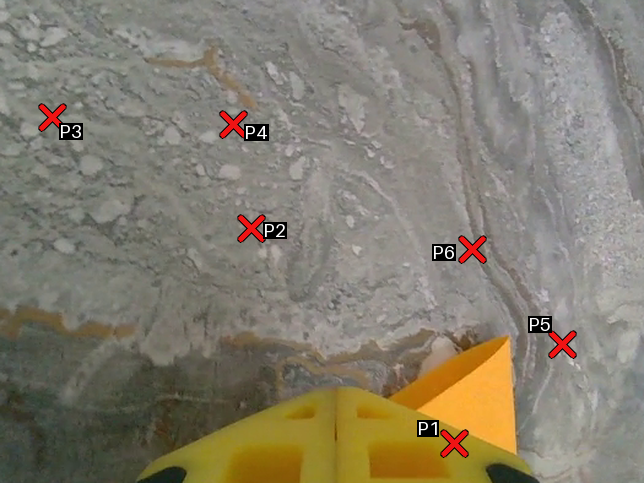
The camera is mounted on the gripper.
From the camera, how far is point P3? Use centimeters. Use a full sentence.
Along the camera's viewing axis, point P3 is 7.4 centimetres out.
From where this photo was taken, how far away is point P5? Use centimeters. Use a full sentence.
The picture puts point P5 at a depth of 17.7 centimetres.
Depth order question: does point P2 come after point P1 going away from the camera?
yes
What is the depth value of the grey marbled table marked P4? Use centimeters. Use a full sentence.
From where the picture was taken, the grey marbled table marked P4 is about 9.2 centimetres away.
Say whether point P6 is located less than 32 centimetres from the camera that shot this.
yes
